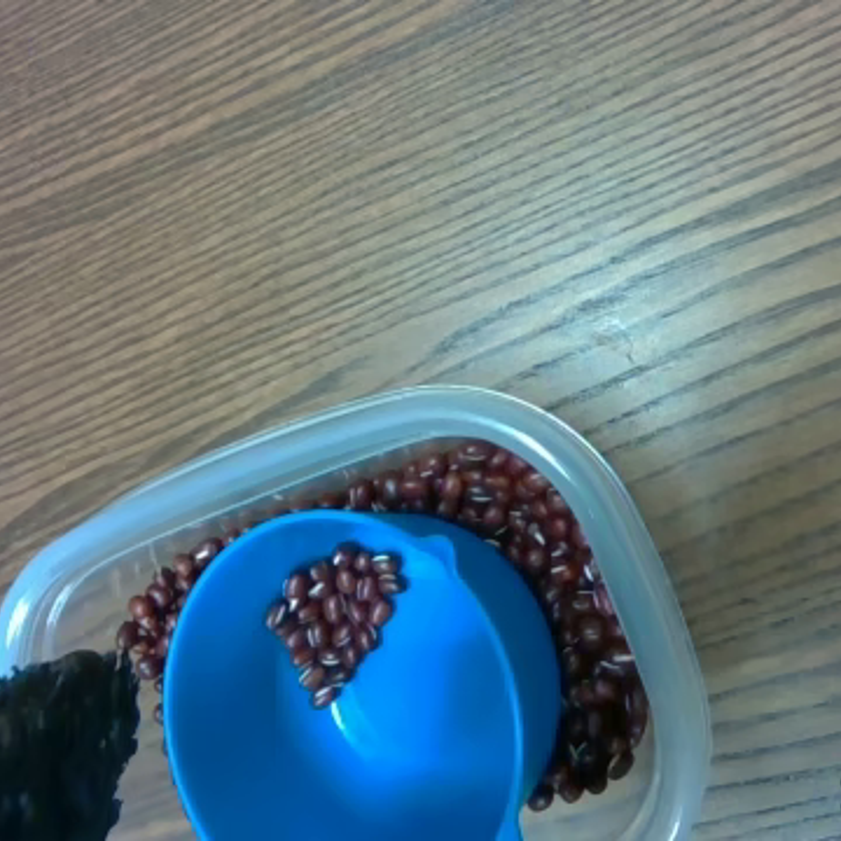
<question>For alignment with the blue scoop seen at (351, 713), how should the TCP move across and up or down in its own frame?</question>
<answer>42 millimeters to the left, 85 millimeters down.</answer>
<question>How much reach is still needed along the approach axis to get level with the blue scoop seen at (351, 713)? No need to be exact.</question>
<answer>79 millimeters.</answer>
